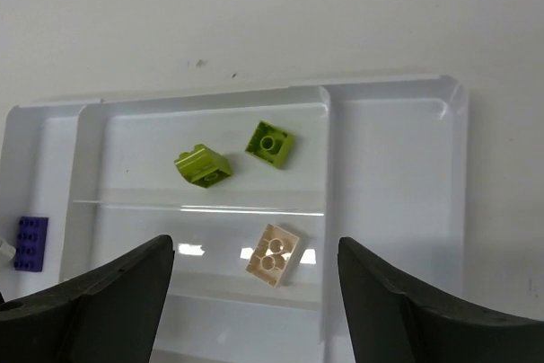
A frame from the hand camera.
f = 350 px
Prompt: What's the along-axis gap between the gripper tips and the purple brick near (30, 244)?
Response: 13 cm in the pointing direction.

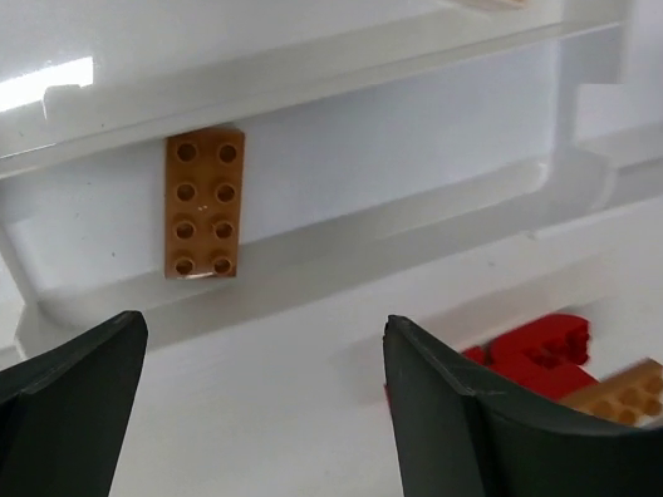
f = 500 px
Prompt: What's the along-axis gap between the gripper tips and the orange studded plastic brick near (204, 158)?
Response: 8 cm in the pointing direction.

